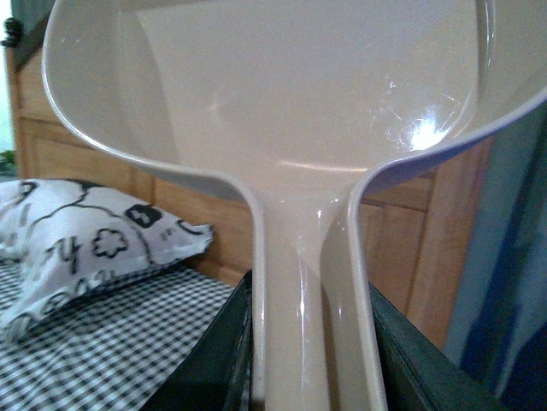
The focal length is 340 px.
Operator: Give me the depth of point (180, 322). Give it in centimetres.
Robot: 57.5
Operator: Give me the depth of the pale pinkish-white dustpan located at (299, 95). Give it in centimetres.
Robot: 18.2
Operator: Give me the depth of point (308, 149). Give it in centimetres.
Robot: 17.4
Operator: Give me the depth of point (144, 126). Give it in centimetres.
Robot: 19.0
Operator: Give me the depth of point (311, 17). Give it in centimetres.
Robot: 18.7
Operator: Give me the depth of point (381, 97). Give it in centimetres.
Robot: 17.3
